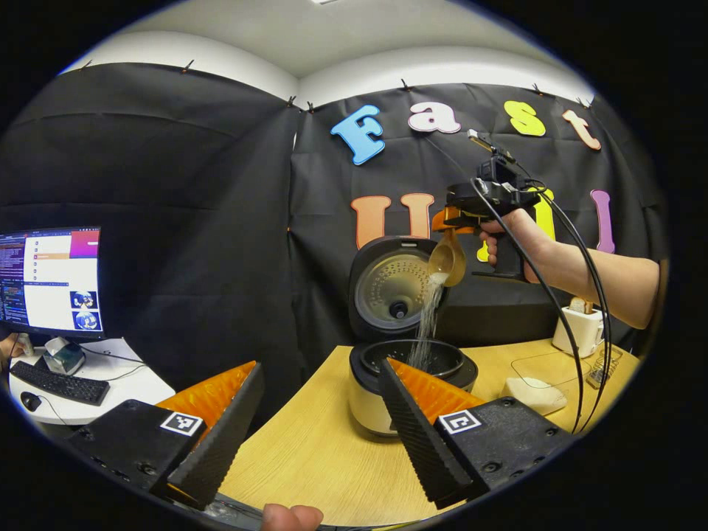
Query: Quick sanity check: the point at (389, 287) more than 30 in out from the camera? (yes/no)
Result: no
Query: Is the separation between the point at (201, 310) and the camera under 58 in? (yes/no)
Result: yes
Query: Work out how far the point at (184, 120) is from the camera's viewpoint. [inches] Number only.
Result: 19.7
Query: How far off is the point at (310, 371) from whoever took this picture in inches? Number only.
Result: 36.5
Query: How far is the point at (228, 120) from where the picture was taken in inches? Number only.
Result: 26.1
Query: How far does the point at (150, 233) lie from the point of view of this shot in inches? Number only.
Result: 19.8
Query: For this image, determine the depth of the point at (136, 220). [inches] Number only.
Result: 17.9
